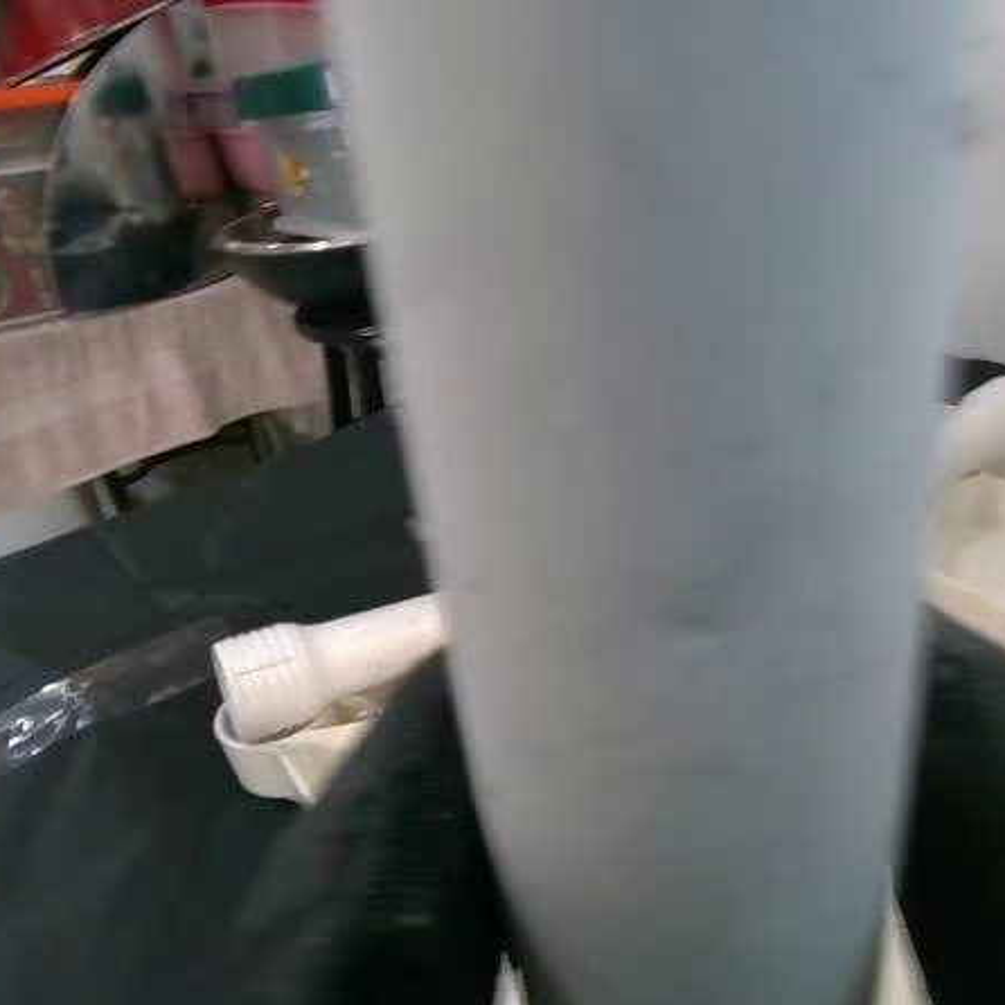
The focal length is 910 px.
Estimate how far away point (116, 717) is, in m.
0.455
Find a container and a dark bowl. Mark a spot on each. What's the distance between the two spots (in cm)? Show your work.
Container: at (291, 102), depth: about 88.9 cm
Dark bowl: at (300, 271), depth: about 94.6 cm
Gap in the image plane: about 15.0 cm
Depth gap = 94.6 - 88.9 = 5.7 cm
Distance = sqrt(gap in the image plane^2 + depth gap^2) = sqrt(15.0^2 + 5.7^2) = 16.0 cm
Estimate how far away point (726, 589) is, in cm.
5.3
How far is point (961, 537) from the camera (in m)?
0.522
